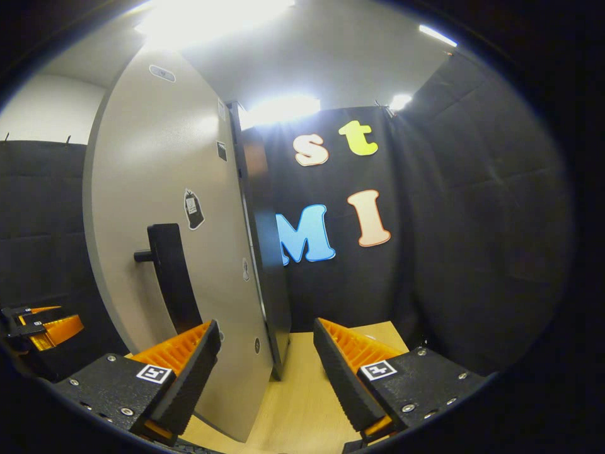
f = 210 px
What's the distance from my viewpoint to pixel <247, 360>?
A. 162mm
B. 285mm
B
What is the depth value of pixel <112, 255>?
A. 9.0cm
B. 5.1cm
A
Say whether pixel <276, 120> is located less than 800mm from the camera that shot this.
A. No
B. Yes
A
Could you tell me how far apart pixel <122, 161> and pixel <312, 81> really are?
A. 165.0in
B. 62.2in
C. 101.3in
C
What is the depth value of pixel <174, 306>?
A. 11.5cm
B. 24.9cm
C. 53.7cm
A
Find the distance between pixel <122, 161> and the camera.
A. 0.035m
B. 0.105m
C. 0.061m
B
